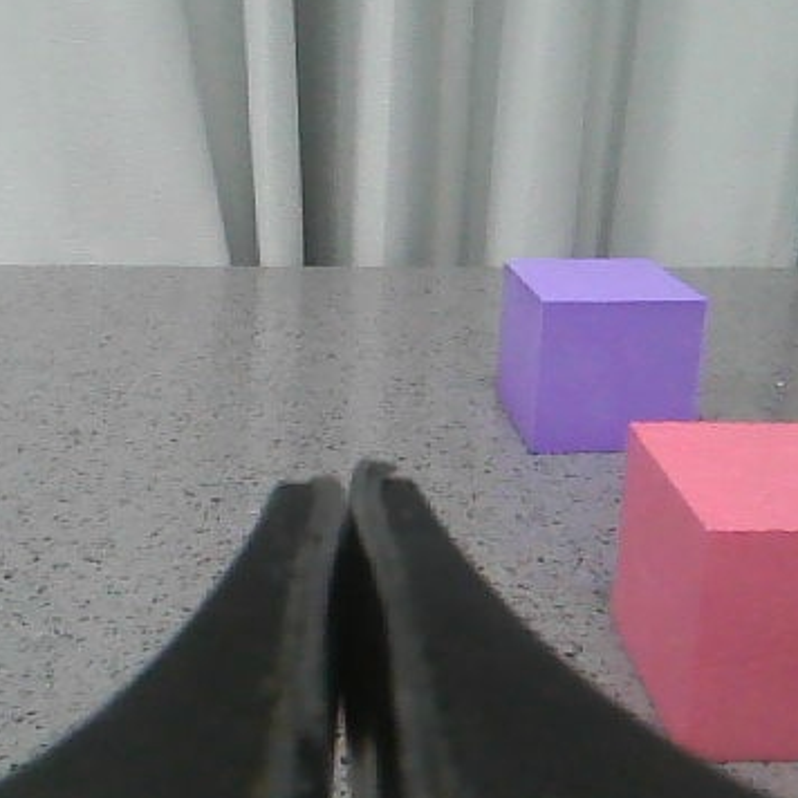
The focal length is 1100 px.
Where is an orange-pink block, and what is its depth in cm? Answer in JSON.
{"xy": [796, 577], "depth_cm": 23.9}
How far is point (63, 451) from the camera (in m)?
0.405
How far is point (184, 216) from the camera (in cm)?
65.6
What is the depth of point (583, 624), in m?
0.302
